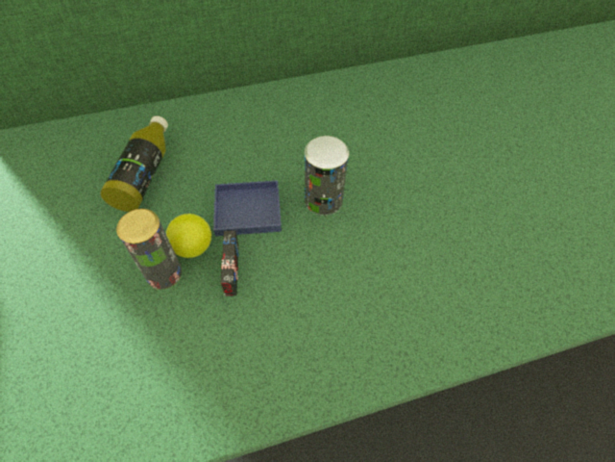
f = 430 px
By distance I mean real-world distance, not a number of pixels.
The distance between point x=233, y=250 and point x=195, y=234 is 2.3 inches.
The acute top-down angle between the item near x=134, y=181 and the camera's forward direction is 8 deg.
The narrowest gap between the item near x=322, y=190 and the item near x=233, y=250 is 5.2 inches.
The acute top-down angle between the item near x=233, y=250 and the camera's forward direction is 4 deg.
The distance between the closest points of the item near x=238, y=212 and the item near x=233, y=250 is 0.8 inches.
